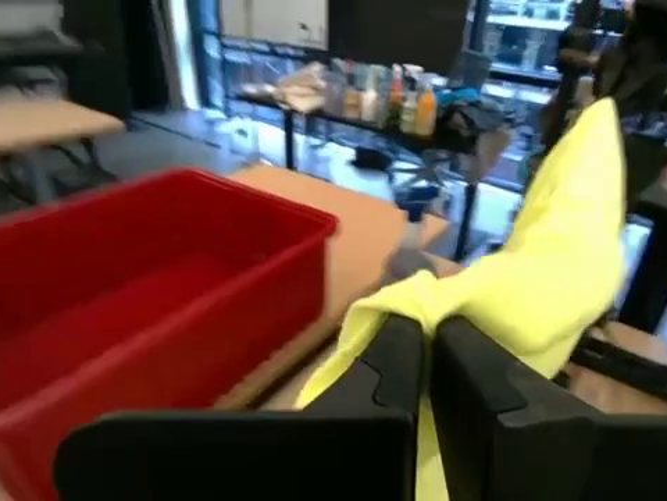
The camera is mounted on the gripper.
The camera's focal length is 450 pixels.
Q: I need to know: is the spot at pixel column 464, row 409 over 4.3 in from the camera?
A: nope
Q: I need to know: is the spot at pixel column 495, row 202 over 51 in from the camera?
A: yep
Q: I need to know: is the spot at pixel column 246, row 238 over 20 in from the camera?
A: yep
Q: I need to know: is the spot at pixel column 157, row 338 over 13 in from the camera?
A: yep
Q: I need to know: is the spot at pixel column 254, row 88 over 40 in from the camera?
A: yep
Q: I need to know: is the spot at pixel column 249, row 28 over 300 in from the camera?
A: nope
